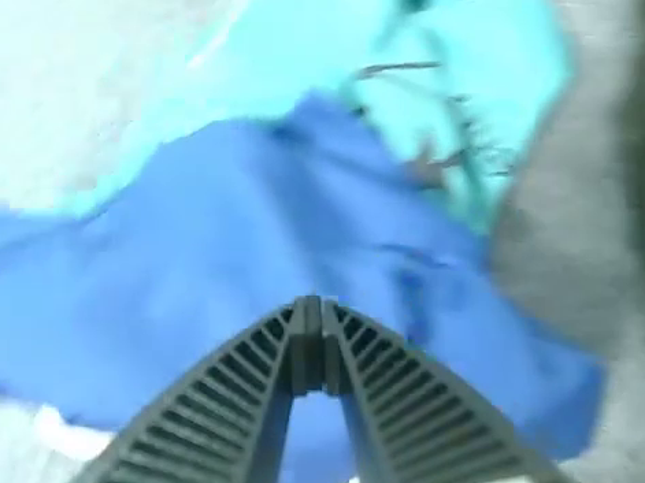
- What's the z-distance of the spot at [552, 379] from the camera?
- 194 mm
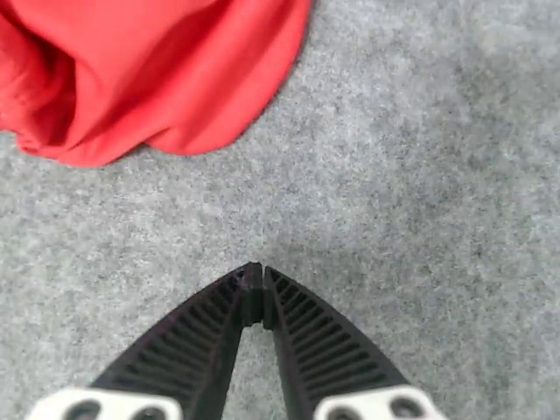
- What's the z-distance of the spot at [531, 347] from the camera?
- 138 mm
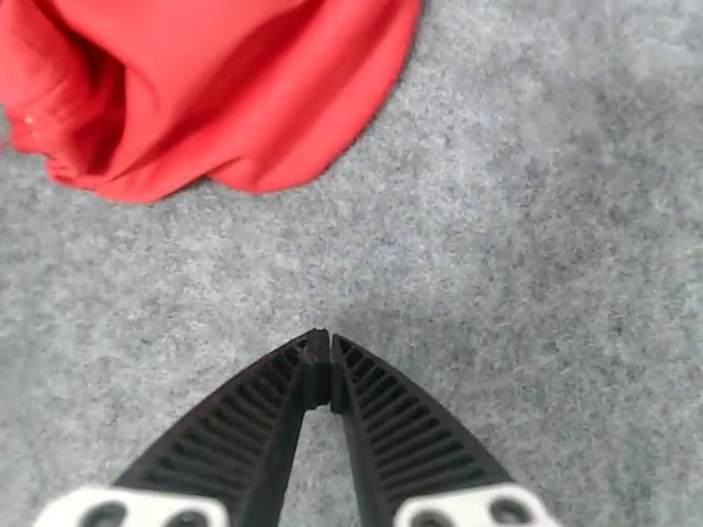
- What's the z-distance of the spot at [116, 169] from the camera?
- 126 mm
